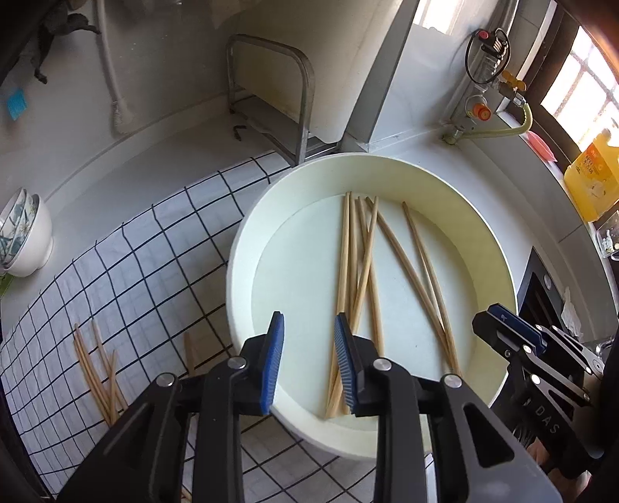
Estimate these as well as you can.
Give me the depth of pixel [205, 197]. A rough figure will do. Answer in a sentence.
That's 25cm.
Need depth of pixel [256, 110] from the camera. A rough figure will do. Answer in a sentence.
I'd say 34cm.
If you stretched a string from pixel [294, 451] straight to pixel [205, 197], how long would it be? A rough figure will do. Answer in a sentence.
I get 29cm.
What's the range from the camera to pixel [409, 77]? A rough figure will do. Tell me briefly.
Estimated at 22cm.
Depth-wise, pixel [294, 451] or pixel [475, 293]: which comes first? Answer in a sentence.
The closer one is pixel [294, 451].
